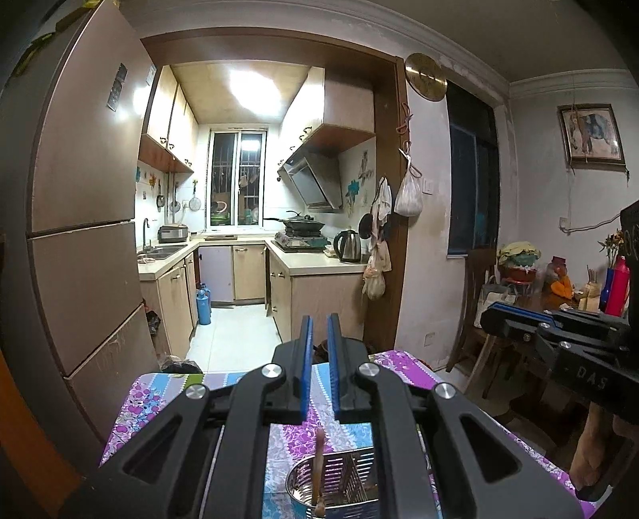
What's the range from the camera to point (372, 238)?
Answer: 138 centimetres
What distance separates point (196, 334) from the camera?
Answer: 202 centimetres
Give the pixel coordinates of a wooden chair. Don't guess: give null if it isn't shown.
Answer: (471, 310)
